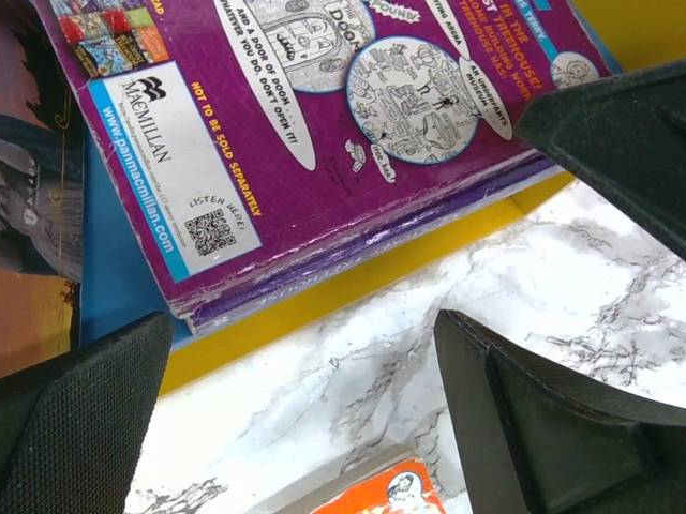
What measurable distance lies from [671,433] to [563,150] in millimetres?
99

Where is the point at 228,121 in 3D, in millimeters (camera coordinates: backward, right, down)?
(-149, -37, -44)

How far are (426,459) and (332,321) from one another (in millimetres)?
112

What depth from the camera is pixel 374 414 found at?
0.316 metres

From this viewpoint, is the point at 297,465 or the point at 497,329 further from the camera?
the point at 497,329

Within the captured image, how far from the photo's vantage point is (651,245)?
0.415 metres

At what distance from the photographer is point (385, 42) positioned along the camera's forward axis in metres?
0.172

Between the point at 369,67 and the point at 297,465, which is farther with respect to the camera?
the point at 297,465

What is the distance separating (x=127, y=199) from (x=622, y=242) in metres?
0.411

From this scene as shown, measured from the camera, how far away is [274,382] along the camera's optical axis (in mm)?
309

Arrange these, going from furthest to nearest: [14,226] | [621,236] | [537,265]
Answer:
[621,236] → [537,265] → [14,226]

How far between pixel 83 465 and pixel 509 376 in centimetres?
8.8

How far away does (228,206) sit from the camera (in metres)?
0.143

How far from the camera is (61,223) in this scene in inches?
6.30

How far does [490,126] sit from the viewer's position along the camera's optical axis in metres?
0.176

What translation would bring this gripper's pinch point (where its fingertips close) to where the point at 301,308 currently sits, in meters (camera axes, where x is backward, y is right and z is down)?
(-0.170, -0.015, 0.015)

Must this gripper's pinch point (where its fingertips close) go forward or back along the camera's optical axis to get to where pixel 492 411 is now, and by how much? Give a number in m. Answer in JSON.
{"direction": "back", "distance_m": 0.046}

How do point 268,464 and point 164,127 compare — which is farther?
point 268,464

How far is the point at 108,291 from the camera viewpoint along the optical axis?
6.67 inches

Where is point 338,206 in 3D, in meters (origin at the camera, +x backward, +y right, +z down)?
(-0.153, -0.002, -0.017)

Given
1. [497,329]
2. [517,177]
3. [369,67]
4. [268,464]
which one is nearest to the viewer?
[369,67]

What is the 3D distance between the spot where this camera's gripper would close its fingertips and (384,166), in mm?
59

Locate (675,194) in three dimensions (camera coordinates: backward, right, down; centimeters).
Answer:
(-11.9, 8.3, -1.6)

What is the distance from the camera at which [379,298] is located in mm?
345

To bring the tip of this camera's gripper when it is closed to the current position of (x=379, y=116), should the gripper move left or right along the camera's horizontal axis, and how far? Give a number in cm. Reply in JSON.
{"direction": "right", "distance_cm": 2.6}

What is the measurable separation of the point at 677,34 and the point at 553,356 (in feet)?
0.729

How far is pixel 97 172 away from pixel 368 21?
0.121 m
